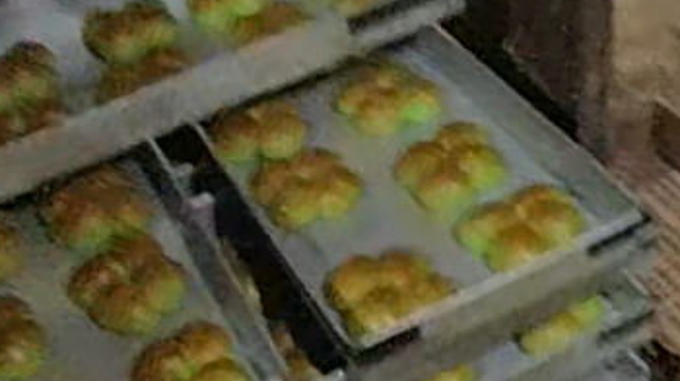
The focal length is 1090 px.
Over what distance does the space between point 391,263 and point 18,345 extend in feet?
1.328

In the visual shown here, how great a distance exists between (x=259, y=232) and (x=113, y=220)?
18.2cm

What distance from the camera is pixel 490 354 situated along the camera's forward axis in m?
1.179

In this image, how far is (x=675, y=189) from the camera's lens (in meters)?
2.229

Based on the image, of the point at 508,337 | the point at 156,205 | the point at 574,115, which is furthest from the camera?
the point at 574,115

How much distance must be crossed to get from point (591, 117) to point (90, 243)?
0.672 m

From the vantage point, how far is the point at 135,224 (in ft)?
4.228

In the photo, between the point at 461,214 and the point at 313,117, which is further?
the point at 313,117

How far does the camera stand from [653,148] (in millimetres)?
2272

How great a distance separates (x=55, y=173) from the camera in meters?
1.313

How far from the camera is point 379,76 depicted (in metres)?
1.398

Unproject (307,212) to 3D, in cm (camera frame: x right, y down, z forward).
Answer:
(-3.7, 2.5, 124.8)

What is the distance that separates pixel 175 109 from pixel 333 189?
23.2 cm

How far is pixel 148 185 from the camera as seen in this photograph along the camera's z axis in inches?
51.76

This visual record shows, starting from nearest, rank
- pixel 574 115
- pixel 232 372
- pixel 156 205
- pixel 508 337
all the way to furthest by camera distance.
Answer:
pixel 232 372, pixel 508 337, pixel 156 205, pixel 574 115

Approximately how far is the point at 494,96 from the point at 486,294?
0.342m

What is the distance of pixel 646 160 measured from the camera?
226.1 cm

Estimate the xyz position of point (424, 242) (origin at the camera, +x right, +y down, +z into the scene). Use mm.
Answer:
(94, 57, 1212)

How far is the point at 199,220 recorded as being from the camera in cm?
129.2

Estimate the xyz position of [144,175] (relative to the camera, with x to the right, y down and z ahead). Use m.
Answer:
(-0.235, -0.018, 1.319)

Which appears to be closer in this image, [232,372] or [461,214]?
[232,372]

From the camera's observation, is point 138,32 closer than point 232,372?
No

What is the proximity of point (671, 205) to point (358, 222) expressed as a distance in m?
1.178
